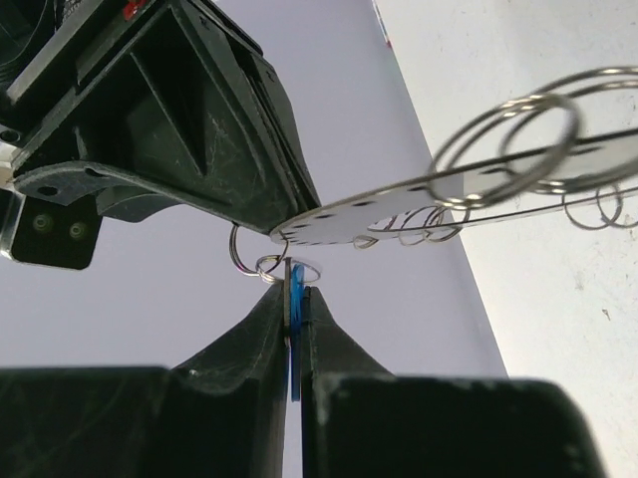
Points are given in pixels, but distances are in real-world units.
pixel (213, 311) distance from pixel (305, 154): 31.5 cm
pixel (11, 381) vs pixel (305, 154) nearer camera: pixel (11, 381)
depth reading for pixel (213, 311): 70.6 cm
